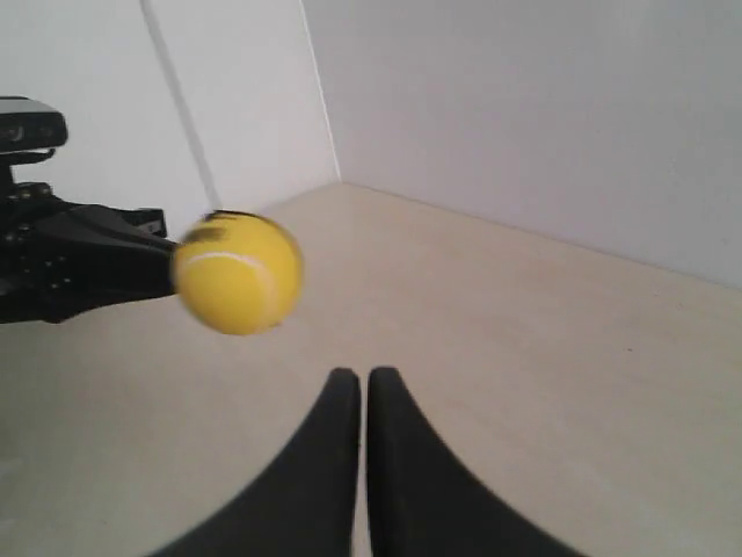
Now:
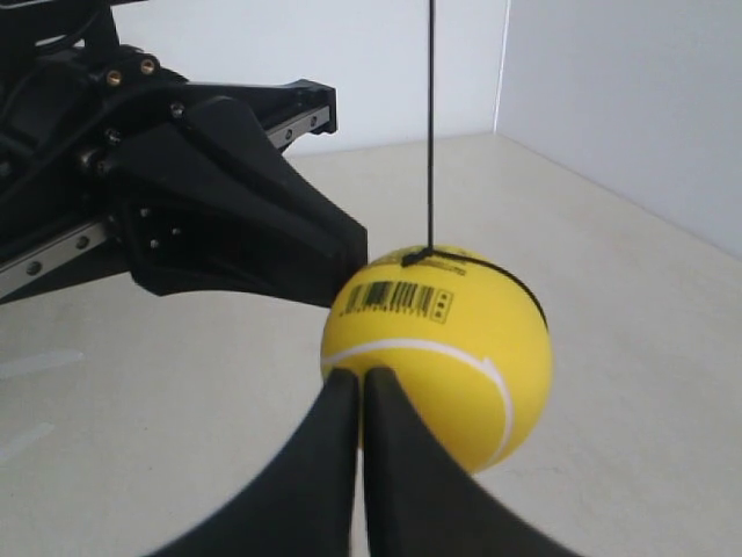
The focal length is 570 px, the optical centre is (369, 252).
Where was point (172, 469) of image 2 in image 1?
[125, 518]
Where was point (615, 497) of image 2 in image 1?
[458, 429]
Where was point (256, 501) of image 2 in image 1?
on the gripper
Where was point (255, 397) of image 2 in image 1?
[182, 447]
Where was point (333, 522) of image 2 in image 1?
on the gripper
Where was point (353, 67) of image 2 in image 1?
[211, 160]
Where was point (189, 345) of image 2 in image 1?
[116, 426]
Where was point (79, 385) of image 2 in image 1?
[27, 484]
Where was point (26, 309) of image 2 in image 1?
out of view
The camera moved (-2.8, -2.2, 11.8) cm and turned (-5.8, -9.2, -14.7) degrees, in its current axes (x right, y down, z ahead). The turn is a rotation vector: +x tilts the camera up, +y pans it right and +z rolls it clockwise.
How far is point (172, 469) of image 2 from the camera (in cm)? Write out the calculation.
Same point in image 1: (125, 518)
Lens distortion: small
With the camera's turn undone = (125, 518) rotated by (5.8, 9.2, 14.7) degrees = (187, 386)
Shift in y = 386 − 469 = -83 px
Pixels from centre = 386 − 252 = 134 px
Depth = (focal length × move down − pixels from centre × move ahead) / shift = (570 × (-2.2) − 134 × 11.8) / (-83) = (-1254 − 1581.2) / (-83) = -2835.2 / (-83) = 34.2 cm
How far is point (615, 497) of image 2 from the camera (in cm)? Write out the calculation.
Same point in image 1: (458, 429)
Lens distortion: small
With the camera's turn undone = (458, 429) rotated by (5.8, 9.2, 14.7) degrees = (509, 401)
Shift in x = 509 − 615 = -106 px
Pixels from centre = 509 − 369 = 140 px
Depth = (focal length × move right − pixels from centre × move ahead) / shift = (570 × (-2.8) − 140 × 11.8) / (-106) = (-1596 − 1652) / (-106) = -3248 / (-106) = 30.6 cm
